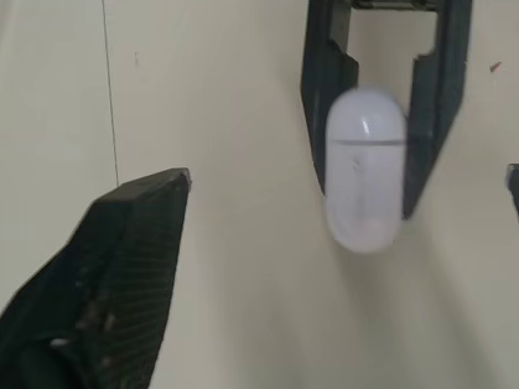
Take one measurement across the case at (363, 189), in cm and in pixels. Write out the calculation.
Actual size ~ 4.8 cm
Edges: (362, 253), (367, 88)
Apparent size = sqrt((367 - 362)**2 + (253 - 88)**2) = 165 px
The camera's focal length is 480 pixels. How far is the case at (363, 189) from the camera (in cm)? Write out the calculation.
Distance from the camera = focal length * actual size / apparent size = 480 * 4.8 / 165 = 14.0 cm
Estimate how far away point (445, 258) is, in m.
0.21
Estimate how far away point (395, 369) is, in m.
0.20
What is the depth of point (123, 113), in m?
0.31
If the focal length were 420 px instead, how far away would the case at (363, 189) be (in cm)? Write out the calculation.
Distance from the camera = focal length * actual size / apparent size = 420 * 4.8 / 165 = 12.2 cm
